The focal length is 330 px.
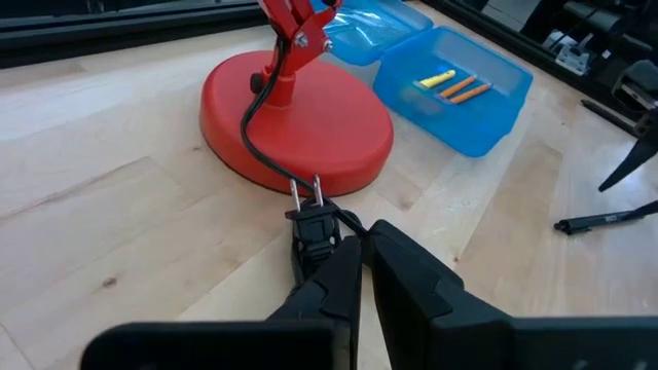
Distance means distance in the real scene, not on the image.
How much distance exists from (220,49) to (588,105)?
21.64 inches

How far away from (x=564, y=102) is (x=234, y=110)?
1.690 ft

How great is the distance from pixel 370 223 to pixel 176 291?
0.122m

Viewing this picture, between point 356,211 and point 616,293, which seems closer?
point 356,211

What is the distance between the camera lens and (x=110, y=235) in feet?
0.540

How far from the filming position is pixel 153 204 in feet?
0.601

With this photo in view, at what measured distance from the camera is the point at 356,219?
8.19 inches

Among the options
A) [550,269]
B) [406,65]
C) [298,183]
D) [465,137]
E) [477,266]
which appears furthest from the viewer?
[406,65]

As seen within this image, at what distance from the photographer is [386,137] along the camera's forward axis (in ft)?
0.823

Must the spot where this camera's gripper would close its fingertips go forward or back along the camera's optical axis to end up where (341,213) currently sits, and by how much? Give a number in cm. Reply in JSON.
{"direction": "forward", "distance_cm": 8.2}

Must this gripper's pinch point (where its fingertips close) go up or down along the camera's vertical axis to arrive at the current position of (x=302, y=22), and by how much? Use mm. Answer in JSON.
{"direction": "up", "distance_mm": 117}

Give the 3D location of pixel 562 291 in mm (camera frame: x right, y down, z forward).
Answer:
(165, 74, 235)

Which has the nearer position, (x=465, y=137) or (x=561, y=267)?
(x=561, y=267)

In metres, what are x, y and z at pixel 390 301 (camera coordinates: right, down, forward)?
(0.014, 0.028, 0.082)

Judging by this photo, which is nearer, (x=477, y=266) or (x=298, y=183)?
(x=298, y=183)

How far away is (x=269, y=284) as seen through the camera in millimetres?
173

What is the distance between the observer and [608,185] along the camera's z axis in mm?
322

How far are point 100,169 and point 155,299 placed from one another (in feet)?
0.288

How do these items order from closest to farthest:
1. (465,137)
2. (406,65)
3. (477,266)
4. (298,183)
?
(298,183) < (477,266) < (465,137) < (406,65)

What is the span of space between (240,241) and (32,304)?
0.294 ft

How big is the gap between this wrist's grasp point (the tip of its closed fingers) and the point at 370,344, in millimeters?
85

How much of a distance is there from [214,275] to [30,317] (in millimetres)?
72

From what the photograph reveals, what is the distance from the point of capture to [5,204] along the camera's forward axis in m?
0.159

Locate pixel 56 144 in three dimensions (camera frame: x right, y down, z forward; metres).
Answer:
(-0.158, -0.025, 0.189)

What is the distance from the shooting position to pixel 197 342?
0.035m

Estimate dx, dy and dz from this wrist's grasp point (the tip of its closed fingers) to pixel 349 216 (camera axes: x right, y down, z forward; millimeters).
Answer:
(0, -2, 91)

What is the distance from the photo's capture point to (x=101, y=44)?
0.254 meters
